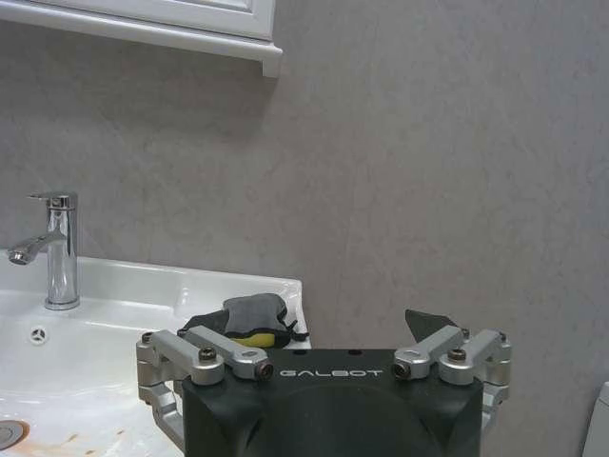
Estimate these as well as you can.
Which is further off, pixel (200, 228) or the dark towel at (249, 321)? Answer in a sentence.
It would be pixel (200, 228).
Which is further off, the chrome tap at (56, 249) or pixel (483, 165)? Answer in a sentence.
It would be pixel (483, 165).
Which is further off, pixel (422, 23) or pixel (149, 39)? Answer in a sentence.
It would be pixel (422, 23).
